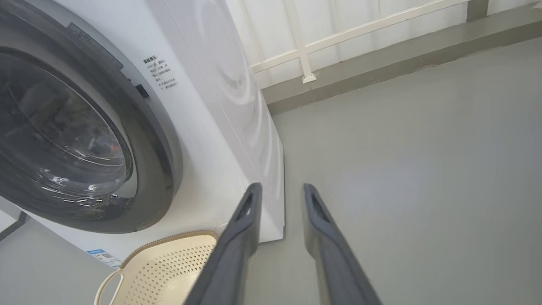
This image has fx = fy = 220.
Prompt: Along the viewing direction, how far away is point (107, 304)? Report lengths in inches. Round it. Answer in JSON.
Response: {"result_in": 24}

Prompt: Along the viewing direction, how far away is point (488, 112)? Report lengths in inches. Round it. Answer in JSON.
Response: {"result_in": 25}

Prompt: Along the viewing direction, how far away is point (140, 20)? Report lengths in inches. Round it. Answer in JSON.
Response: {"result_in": 11}

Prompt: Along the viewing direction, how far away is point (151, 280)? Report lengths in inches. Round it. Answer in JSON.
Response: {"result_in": 22}

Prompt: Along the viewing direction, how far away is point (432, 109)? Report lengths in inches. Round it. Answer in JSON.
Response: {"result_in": 30}

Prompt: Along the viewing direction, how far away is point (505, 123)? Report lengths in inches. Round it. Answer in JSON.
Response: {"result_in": 23}

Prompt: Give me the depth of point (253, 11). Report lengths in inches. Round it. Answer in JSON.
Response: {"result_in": 39}

